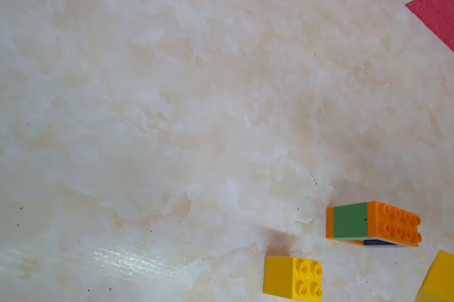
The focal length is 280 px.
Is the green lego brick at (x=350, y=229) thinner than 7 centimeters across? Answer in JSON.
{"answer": true}
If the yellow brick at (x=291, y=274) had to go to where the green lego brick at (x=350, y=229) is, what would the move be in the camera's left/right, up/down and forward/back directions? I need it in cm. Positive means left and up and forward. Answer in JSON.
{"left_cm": -7.4, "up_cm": 2.8, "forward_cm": 4.9}
